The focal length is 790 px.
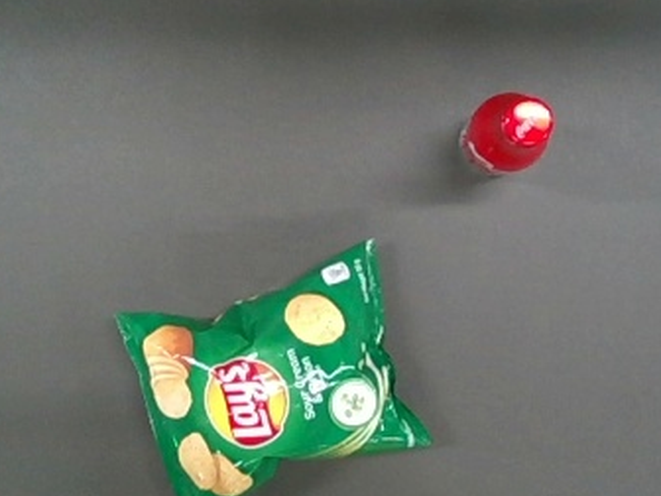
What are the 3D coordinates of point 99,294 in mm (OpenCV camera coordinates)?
(-179, 36, 614)

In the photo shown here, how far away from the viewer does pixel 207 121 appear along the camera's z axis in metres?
0.601

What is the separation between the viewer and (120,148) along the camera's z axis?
1.981 ft

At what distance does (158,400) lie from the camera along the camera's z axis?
1.848 ft

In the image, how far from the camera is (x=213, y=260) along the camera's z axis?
609 millimetres

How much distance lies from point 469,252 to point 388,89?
0.140 meters

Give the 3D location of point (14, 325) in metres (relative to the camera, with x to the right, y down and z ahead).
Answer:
(-0.244, 0.060, 0.617)

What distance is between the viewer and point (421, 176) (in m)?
0.600

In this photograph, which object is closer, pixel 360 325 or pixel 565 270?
pixel 360 325

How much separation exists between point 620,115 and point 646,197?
0.219 ft

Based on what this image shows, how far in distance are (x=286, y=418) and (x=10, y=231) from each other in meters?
0.262

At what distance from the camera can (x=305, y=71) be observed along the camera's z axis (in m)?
0.597

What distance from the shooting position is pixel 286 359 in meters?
0.535

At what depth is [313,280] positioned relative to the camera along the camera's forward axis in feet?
1.840

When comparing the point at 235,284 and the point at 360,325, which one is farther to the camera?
the point at 235,284

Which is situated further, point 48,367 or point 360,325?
point 48,367

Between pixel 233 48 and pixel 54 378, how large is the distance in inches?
11.49

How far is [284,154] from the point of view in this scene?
1.976 ft

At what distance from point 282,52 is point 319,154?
3.26 inches

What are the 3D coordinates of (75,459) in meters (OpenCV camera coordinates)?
(-0.200, 0.166, 0.626)

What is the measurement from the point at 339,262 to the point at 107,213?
186 mm
